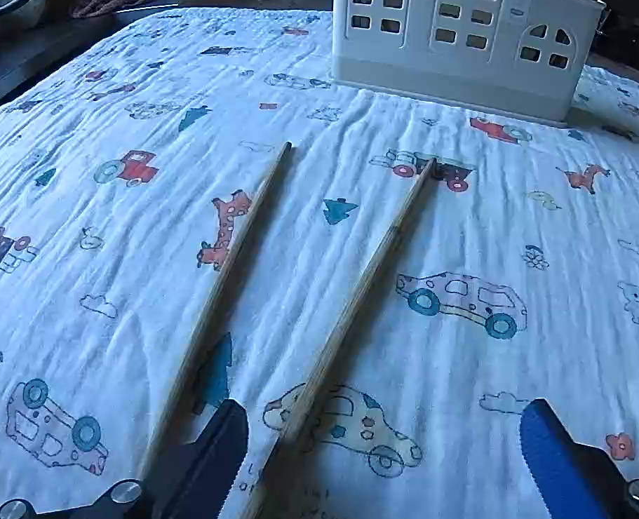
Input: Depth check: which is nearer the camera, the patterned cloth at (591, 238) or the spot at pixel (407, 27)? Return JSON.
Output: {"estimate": "patterned cloth at (591, 238)"}
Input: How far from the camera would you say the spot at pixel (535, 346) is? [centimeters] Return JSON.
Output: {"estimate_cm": 14.8}
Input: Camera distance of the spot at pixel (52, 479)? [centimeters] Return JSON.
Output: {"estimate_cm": 11.4}
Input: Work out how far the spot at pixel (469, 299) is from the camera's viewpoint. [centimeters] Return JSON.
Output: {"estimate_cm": 16.5}
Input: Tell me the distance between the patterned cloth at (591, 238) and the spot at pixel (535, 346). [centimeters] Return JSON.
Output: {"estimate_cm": 8.6}
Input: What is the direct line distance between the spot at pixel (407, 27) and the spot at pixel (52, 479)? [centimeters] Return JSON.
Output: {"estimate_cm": 32.0}
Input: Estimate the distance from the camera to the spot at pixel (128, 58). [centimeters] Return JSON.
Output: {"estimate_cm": 39.3}
